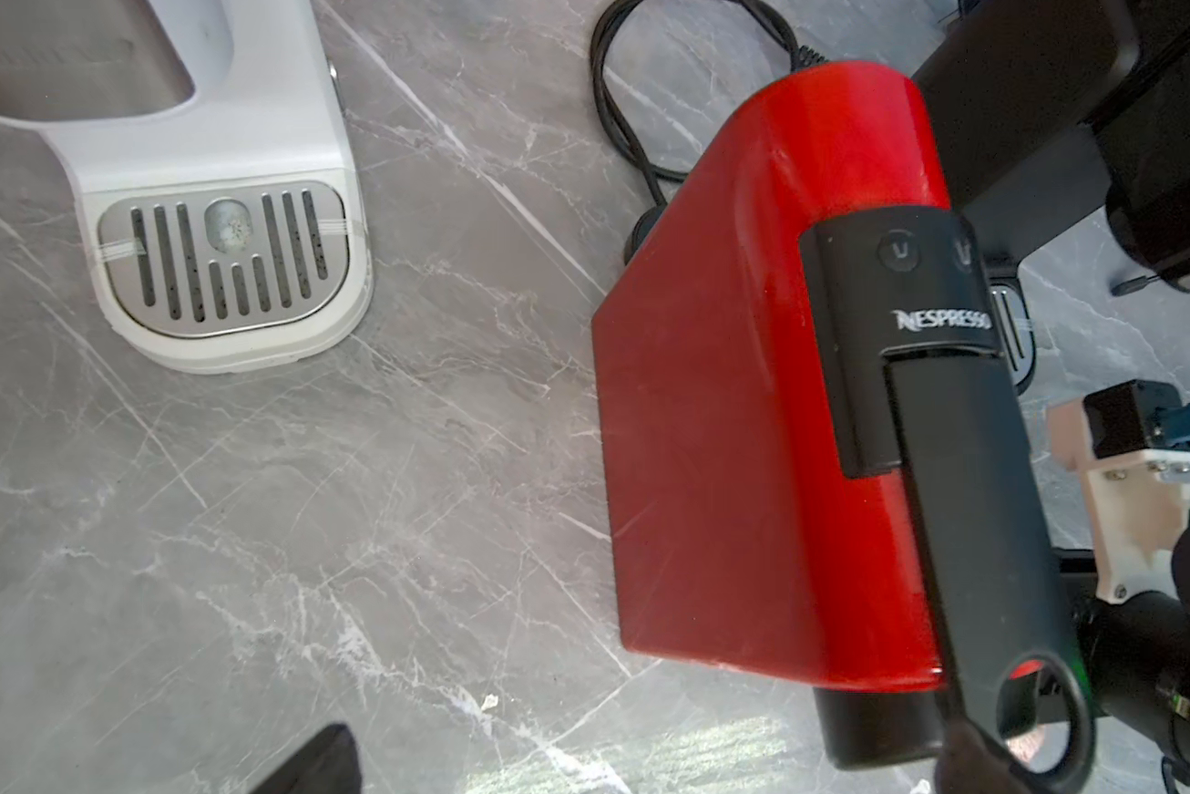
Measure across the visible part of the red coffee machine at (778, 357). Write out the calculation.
Real size ≈ 19.0 cm
Endpoints: (722, 130), (880, 763)
Apparent size = √((880 − 722)² + (763 − 130)²) = 652 px
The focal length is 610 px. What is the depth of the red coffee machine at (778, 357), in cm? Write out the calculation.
Distance = focal length × real size ÷ apparent size = 610 × 19.0 ÷ 652 = 17.8 cm
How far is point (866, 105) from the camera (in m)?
0.20
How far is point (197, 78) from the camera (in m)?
0.17
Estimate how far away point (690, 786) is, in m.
0.31
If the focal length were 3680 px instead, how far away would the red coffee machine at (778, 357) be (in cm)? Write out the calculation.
Distance = focal length × real size ÷ apparent size = 3680 × 19.0 ÷ 652 = 107.2 cm
